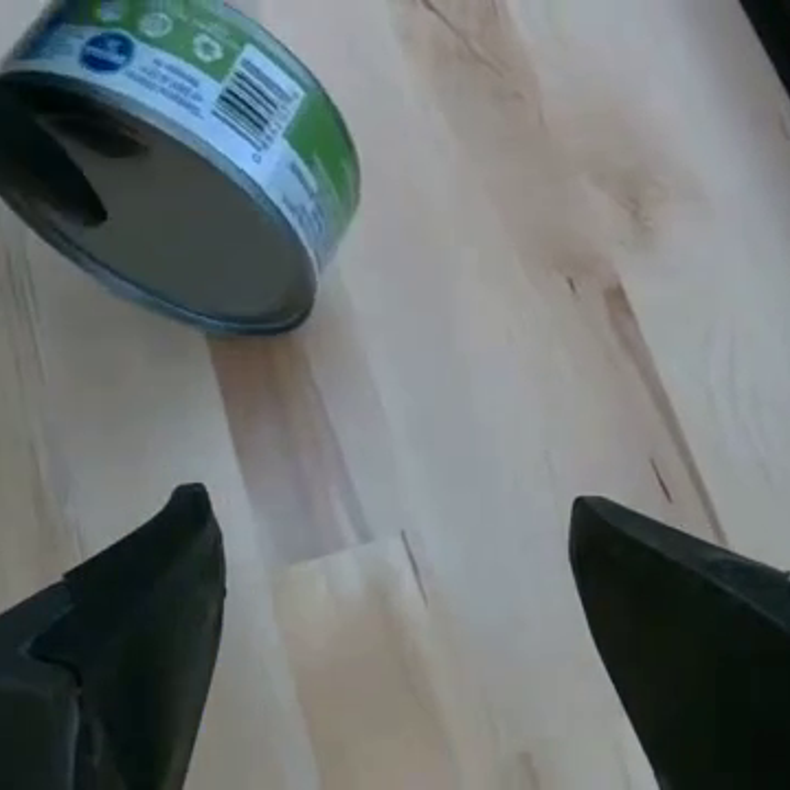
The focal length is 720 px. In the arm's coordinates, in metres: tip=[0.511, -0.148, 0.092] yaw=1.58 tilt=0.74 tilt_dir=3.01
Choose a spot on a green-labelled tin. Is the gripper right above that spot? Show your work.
Green-labelled tin: at (194, 119)
Going straight down, the gripper lands at: (336, 586)
Gap right in the picture ≈ -0.037 m
Gap up in the picture ≈ 0.070 m
Picture right, in the arm's axes = (cos(yaw), sin(yaw)) = (cos(1.58), sin(1.58)) = (-0.009, 1.000)
Picture up, in the arm's axes = (-sin(yaw), cos(yaw)) = (-1.000, -0.009)
Move = gap right · picture right + gap up · picture up = -0.037 · (-0.009, 1.000) + 0.070 · (-1.000, -0.009) = (-0.070, -0.038) m
New position = tip + move = (0.511, -0.148) + (-0.070, -0.038) = (0.441, -0.186) m
Length of the move = √((-0.070)² + (-0.038)²) = 0.080 m
Lined up (within 0.02 m)? 0.080 ≥ 0.02, so no
